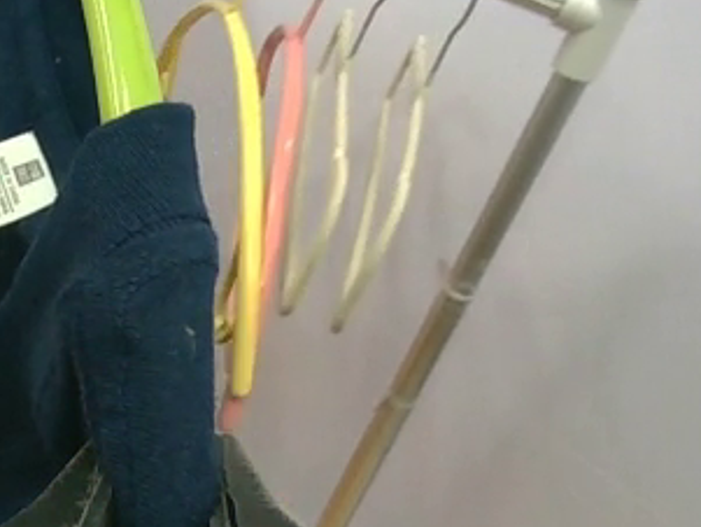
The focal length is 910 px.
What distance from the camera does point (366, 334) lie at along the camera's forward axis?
82.0 centimetres

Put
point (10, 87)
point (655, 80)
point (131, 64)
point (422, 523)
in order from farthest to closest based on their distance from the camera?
point (422, 523), point (655, 80), point (10, 87), point (131, 64)

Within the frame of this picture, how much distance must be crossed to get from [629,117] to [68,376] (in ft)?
2.04

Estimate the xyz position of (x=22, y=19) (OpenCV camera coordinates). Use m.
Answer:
(-0.081, -0.060, 0.218)

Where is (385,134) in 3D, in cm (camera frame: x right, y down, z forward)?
(2.6, -10.3, 75.6)

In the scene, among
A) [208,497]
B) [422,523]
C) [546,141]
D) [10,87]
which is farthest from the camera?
[422,523]

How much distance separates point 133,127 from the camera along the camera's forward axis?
5.15 inches

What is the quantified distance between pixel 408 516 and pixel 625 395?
22.8 centimetres

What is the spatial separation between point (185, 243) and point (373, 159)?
0.64 m

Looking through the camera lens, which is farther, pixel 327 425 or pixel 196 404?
pixel 327 425

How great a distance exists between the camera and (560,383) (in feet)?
2.44

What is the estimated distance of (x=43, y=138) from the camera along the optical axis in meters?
0.20

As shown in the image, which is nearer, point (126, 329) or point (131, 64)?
point (126, 329)

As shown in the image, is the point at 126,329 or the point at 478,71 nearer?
the point at 126,329

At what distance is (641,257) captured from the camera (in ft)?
2.30

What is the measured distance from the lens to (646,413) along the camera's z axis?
0.72 m

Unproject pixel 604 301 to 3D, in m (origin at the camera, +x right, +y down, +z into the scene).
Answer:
(0.188, 0.030, 0.718)

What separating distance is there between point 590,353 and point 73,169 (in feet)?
2.11

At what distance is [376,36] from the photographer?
769 mm

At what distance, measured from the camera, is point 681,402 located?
2.306ft

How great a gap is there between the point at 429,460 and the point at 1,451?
67.7 centimetres

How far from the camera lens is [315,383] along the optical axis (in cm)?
85.6

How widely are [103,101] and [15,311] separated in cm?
3.8
